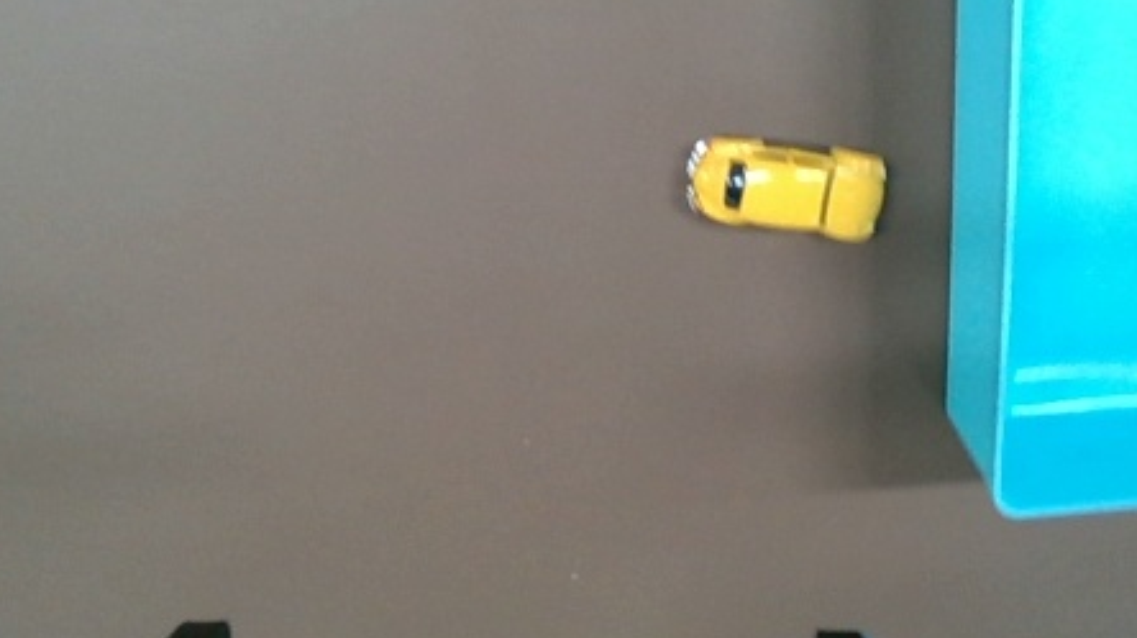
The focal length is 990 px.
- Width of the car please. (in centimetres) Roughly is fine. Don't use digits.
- five centimetres
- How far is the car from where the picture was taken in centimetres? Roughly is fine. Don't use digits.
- fifty-three centimetres
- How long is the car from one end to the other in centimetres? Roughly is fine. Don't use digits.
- eleven centimetres
